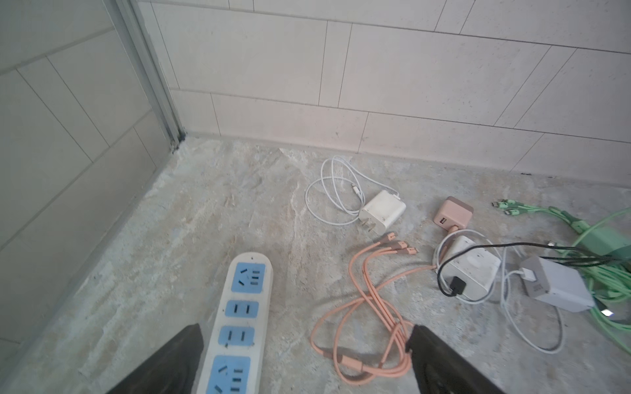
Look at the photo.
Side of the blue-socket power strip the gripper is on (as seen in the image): right
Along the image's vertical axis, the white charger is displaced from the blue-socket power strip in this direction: up.
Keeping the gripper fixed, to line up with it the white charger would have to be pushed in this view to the left.
